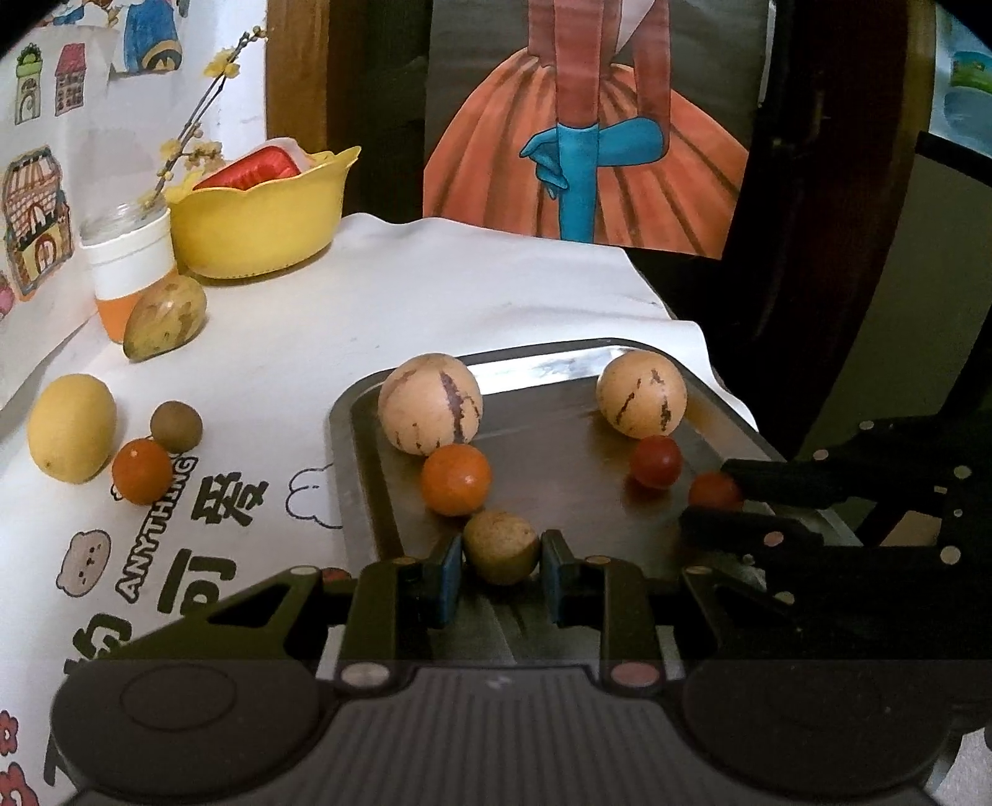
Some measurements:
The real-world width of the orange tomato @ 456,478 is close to 1.1 inches.
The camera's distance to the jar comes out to 9.5 inches.
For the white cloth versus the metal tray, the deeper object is the white cloth.
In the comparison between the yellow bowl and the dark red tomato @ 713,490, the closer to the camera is the dark red tomato.
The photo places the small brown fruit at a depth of 5.9 inches.
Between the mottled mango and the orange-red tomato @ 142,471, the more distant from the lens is the mottled mango.
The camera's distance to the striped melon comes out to 7.5 inches.
